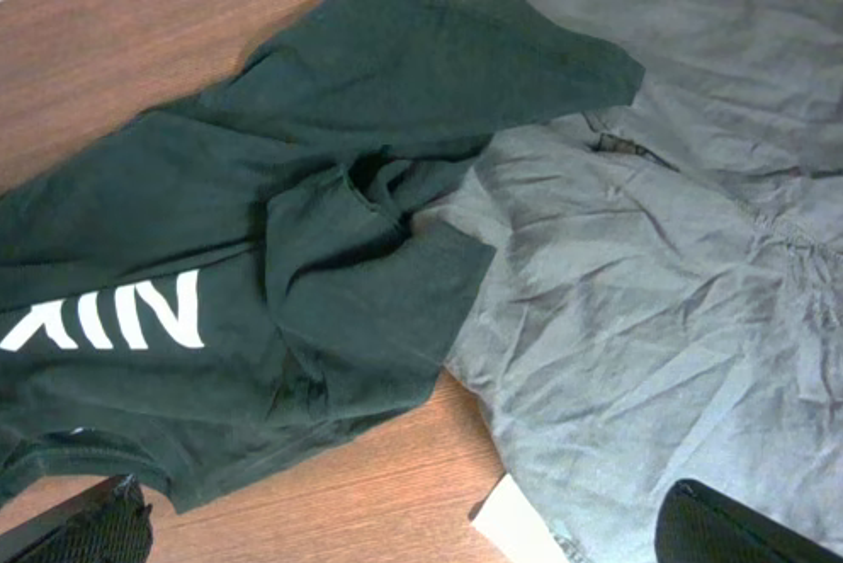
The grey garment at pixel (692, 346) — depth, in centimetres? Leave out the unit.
37.4
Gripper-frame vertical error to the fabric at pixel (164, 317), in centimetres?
down: 11.6
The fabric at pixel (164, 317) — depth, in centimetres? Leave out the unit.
42.8
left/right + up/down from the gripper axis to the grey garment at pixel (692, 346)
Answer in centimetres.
right: 19.6, then down: 11.0
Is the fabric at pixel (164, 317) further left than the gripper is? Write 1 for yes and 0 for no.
1
